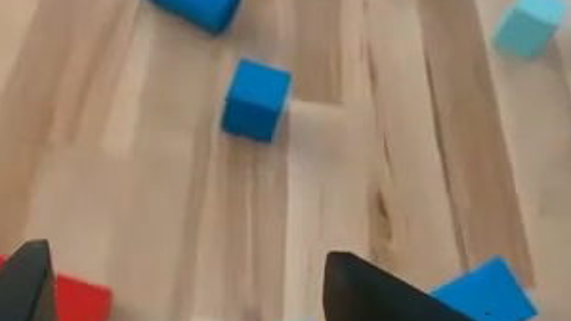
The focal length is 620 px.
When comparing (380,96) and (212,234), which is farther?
(380,96)

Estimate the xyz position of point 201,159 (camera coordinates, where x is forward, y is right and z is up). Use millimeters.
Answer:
(337, -47, 0)

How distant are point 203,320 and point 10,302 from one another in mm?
222

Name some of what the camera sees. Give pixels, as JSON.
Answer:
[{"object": "red block", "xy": [62, 312]}]

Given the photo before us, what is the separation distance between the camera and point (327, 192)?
13.55 inches

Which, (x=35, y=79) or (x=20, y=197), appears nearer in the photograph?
(x=20, y=197)

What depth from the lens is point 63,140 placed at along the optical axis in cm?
32.2

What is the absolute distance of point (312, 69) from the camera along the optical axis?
1.294 ft

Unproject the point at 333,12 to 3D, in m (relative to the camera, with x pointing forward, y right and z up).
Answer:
(0.430, 0.030, 0.099)

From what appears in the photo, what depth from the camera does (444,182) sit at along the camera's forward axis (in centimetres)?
36.7

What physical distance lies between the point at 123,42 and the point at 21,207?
12.7 centimetres

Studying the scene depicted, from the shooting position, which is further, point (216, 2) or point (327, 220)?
point (216, 2)

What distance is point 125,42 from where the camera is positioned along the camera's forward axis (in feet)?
1.221

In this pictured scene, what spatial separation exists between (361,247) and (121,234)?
12.4 centimetres

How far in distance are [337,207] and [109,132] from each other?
0.130 m

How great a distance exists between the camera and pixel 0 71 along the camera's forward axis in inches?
13.31

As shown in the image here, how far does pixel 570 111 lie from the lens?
0.424 m

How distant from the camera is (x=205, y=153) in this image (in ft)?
1.113
